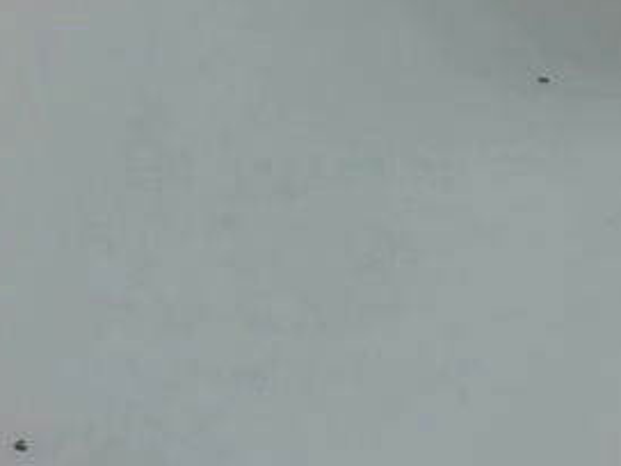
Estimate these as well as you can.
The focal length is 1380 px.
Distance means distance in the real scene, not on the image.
### Can you estimate how far the spot at column 496, row 368 is from the spot at column 124, row 99?
5.2 inches

### Estimate the true distance between the spot at column 455, row 291 and the spot at column 437, row 389.
1.2 inches

### Need depth of the spot at column 455, row 291 from the camera.
12.1 inches

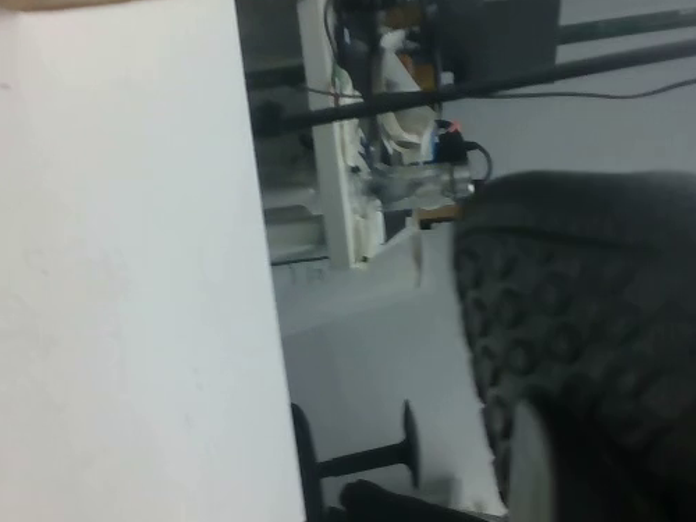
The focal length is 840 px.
### Can you estimate how far the spot at column 368, row 368 is from the spot at column 49, row 205?
98.3 inches

### Estimate the true distance between the spot at column 337, row 415 and the spot at column 245, row 156.
87.4 inches

### Need depth of the spot at column 337, row 415 from the camera.
113.0 inches

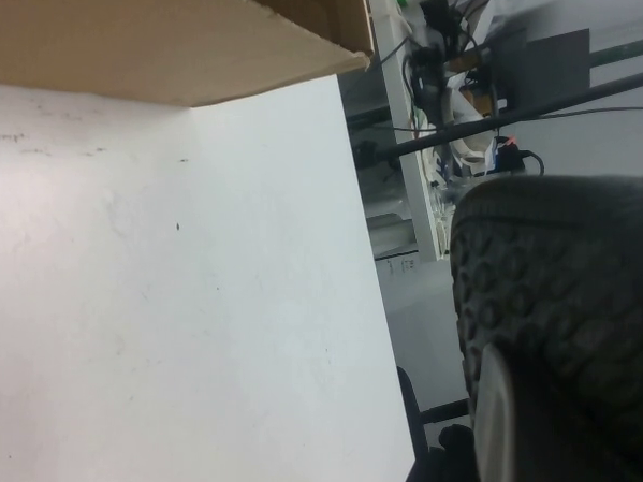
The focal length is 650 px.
### Can you estimate how far the spot at column 60, row 66 is from the spot at column 263, row 194?
9.9 inches

### Estimate the true distance between the spot at column 223, row 338 and the spot at column 337, row 389.
8.0 inches

### Need depth of the spot at column 263, row 194 from the camera.
20.4 inches

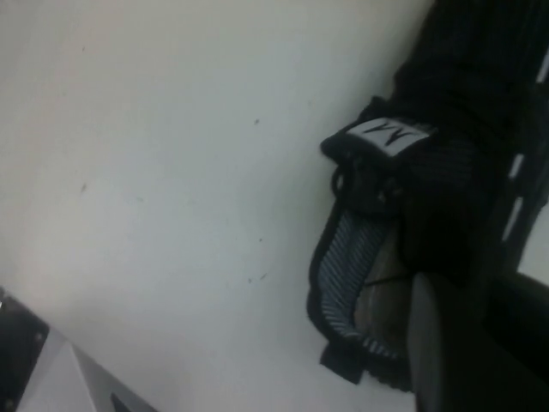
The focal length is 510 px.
### Can you estimate how far the spot at column 130, row 75 is from the spot at column 40, row 293?
9.4 inches

### Estimate the true distance between the spot at column 80, row 280 and the spot at column 91, row 271.
0.6 inches

### Need depth of the spot at column 99, row 15 from the camera.
22.7 inches

